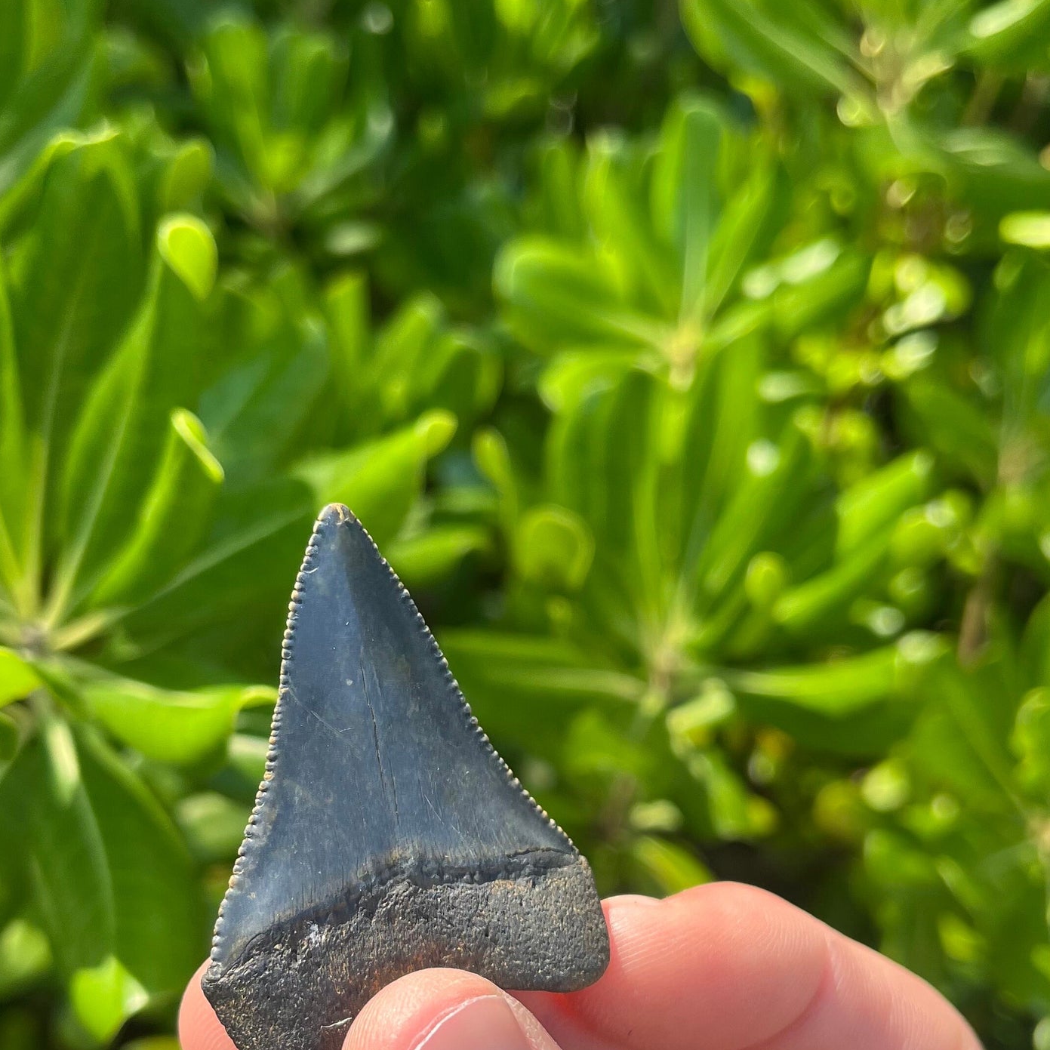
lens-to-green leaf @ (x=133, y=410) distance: 8.5 inches
